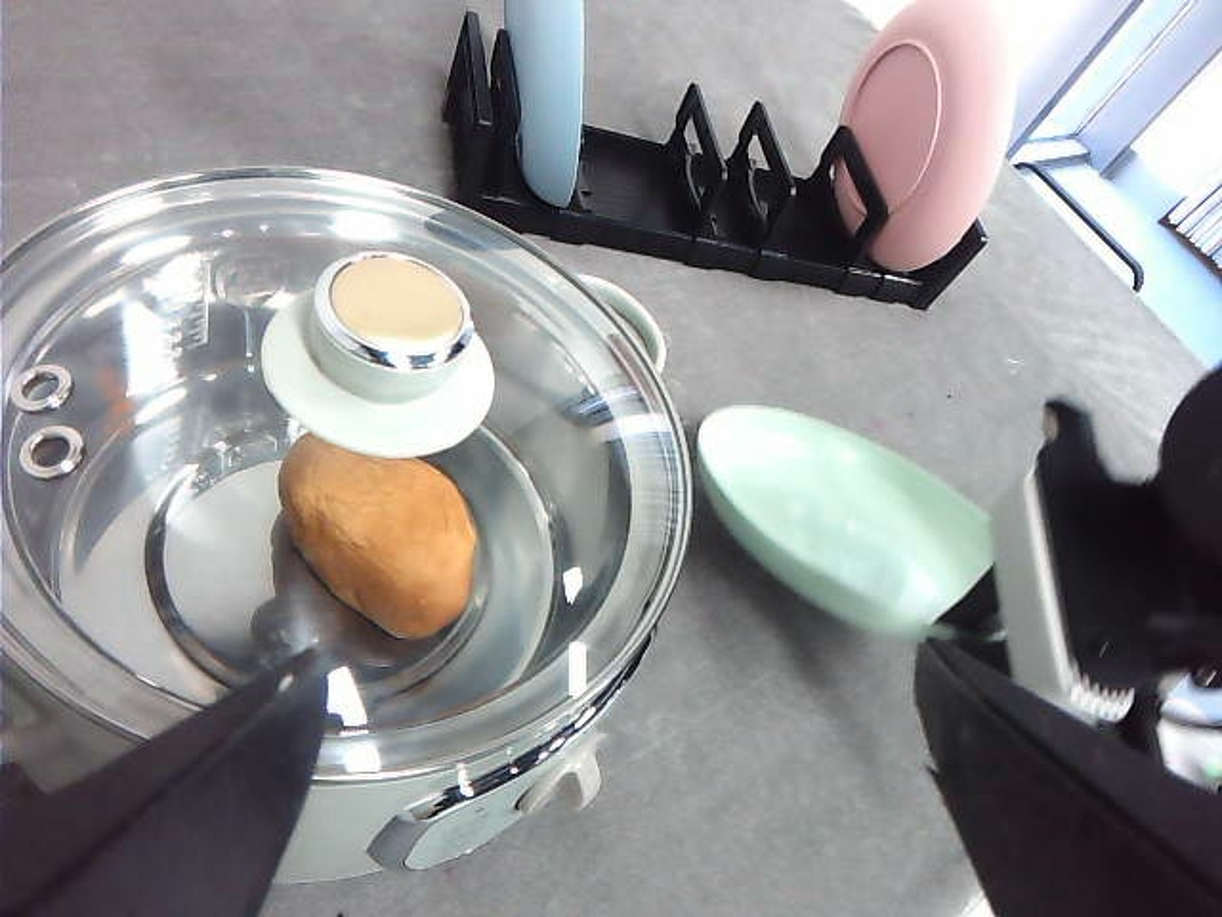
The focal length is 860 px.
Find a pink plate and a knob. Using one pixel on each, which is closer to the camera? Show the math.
Pink plate: at (927, 125), depth ~ 61.6 cm
Knob: at (392, 316), depth ~ 25.8 cm
Compare the depths: 25.8 < 61.6
Answer: knob
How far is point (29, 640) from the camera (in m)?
0.229
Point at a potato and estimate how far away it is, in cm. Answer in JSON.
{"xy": [379, 533], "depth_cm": 32.2}
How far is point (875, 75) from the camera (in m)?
0.666
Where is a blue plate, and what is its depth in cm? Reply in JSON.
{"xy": [545, 98], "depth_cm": 48.2}
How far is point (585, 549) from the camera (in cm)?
38.9
